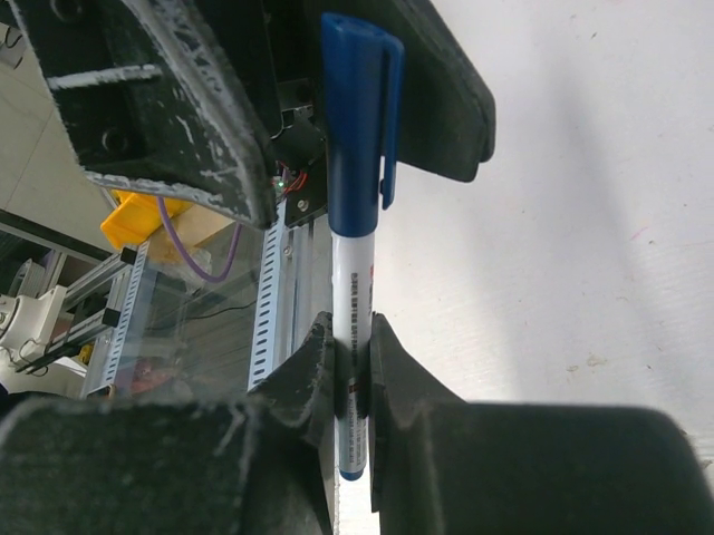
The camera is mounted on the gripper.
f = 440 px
[request] what depth is the spot at pixel [104, 200] at
1. 127.3 cm
2. 62.4 cm
3. 30.6 cm
4. 259.8 cm
[reply] 4.
[request] The spot at pixel [269, 391] and the spot at pixel [25, 158]: how much farther off is the second one?
1. 97.5 cm
2. 147.0 cm
3. 64.6 cm
4. 221.6 cm
[reply] 4.
[request] Is it more than 30 cm from the camera to the spot at pixel [193, 312]?
1. No
2. Yes
[reply] 2.
[request] Would you say the spot at pixel [253, 360] sits under 30 cm away from the camera?
1. No
2. Yes
[reply] 1.
[request] How far back from the lens is the spot at pixel [299, 270]?
1. 22.1 cm
2. 47.6 cm
3. 4.7 cm
4. 10.2 cm
[reply] 2.
[request] Give me the range from the camera to the spot at pixel [237, 331].
1. 30.3 cm
2. 17.7 cm
3. 52.0 cm
[reply] 3.
